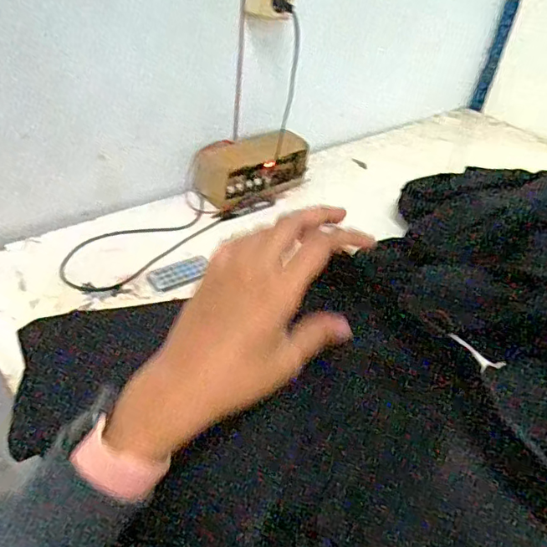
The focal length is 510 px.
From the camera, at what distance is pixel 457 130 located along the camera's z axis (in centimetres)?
115.2

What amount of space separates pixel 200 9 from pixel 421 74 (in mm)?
605

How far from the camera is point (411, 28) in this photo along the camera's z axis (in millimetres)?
1062

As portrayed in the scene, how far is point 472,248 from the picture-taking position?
0.651 metres

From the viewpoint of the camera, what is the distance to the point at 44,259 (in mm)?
651

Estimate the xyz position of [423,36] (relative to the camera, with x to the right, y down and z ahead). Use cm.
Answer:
(31.7, -50.1, 108.5)

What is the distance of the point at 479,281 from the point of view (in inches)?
24.47

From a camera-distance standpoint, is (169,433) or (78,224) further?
(78,224)

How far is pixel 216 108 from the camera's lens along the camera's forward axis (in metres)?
0.795

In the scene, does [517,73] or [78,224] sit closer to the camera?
[78,224]

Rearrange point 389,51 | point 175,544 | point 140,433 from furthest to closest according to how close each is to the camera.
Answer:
point 389,51
point 175,544
point 140,433

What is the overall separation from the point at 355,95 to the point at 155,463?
94.6 centimetres

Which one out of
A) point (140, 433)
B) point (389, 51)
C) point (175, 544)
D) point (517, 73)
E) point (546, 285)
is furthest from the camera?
point (517, 73)

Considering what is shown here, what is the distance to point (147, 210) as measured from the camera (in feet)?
2.541

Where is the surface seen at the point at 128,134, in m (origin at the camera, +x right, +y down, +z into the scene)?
(-0.209, -0.201, 0.740)

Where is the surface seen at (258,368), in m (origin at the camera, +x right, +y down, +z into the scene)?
(-0.009, 0.055, 0.298)

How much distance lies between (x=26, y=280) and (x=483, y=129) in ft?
3.299

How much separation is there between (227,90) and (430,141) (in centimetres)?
51.7

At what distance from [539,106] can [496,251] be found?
2.545 ft

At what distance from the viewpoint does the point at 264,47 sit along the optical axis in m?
0.798

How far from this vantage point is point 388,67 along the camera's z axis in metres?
1.079

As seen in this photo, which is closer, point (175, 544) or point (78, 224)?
point (175, 544)

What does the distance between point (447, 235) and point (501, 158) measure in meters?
0.514
